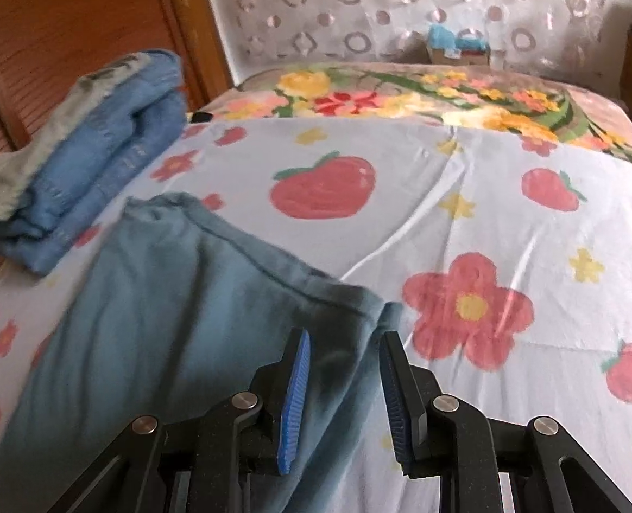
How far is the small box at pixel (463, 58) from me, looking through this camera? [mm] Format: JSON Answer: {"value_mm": 1317}
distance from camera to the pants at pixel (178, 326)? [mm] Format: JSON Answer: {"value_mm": 173}
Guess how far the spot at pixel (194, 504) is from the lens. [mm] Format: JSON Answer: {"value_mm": 46}
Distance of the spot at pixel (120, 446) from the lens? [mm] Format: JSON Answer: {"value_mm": 60}
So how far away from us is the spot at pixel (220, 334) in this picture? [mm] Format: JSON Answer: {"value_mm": 164}
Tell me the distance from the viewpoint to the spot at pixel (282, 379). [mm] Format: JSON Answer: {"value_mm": 90}
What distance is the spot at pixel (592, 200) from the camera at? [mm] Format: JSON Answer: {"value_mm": 178}
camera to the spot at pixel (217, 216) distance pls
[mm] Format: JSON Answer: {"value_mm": 234}
